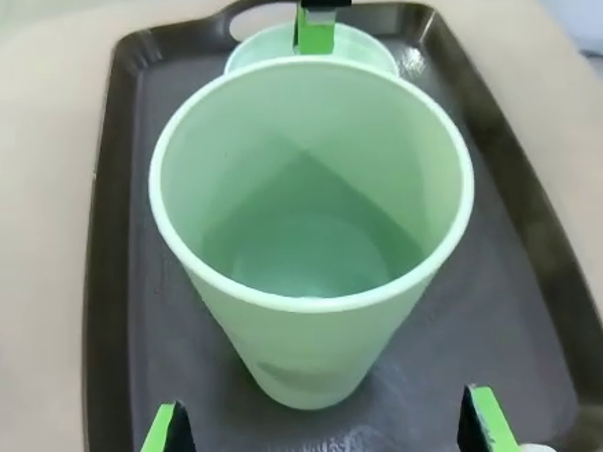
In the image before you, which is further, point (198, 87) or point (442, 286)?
point (198, 87)

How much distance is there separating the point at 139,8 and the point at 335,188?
387 millimetres

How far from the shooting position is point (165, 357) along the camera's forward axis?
0.266 metres

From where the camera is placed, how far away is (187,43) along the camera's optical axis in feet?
1.338

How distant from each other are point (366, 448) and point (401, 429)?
2.2 centimetres

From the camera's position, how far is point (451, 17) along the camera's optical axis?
0.460m

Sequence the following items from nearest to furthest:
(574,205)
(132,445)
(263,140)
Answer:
(263,140) < (132,445) < (574,205)

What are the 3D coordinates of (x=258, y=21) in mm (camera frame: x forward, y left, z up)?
(417, 38, 182)

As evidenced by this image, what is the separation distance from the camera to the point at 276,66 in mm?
153

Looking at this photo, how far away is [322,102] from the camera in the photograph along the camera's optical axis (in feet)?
0.545

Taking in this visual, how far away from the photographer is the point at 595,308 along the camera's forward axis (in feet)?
0.830

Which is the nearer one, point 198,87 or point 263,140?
point 263,140

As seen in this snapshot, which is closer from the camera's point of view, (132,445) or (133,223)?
(132,445)

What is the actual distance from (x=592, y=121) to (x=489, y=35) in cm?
13.5

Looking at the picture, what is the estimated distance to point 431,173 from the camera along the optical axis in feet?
0.506

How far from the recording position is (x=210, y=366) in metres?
0.263

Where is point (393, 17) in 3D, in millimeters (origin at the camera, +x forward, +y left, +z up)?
(423, -84, 191)

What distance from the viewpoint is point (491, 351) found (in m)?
0.267

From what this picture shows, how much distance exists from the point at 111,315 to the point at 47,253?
0.080 meters

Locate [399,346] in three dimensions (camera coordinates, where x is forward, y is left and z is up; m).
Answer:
(0.269, -0.055, -0.067)

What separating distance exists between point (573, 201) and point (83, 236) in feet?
1.152

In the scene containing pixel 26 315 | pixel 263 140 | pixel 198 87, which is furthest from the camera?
pixel 198 87

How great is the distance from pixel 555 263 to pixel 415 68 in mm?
208
